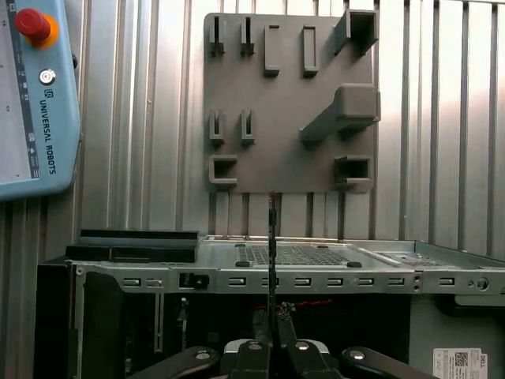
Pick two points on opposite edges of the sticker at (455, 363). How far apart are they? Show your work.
Actual span ≈ 4.2 cm
Endpoints: (432, 363), (487, 363)
Apparent span = 487 - 432 = 55 px
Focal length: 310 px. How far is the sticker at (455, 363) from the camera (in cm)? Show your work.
Distance = focal length × actual span / apparent span = 310 × 4.2 / 55 = 23.7 cm
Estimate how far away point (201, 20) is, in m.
0.376
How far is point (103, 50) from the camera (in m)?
0.368
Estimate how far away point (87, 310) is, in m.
0.210
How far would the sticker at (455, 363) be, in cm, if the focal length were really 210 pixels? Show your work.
Distance = focal length × actual span / apparent span = 210 × 4.2 / 55 = 16.0 cm
